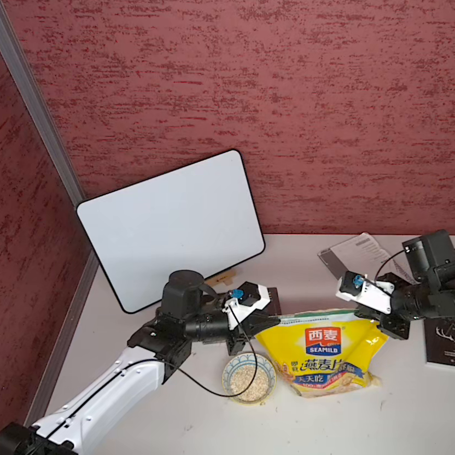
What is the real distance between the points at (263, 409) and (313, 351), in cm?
20.2
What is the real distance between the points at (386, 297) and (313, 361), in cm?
23.1
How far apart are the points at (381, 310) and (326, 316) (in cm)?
13.3
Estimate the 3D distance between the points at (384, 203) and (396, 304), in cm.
61.3
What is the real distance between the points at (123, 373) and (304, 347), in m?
0.374
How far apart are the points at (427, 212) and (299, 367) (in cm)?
68.1
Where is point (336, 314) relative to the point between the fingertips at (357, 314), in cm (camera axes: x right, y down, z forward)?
-4.0, 0.1, -0.5
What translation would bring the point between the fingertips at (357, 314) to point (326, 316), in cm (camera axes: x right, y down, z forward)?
-5.9, 0.5, 0.3
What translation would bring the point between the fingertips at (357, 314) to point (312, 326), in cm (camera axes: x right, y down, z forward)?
-8.3, 2.5, 1.8
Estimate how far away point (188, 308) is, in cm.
63.9
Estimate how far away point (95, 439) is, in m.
0.468
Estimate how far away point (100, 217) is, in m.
0.873
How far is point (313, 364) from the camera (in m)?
0.812
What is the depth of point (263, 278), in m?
1.139
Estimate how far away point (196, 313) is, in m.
0.657
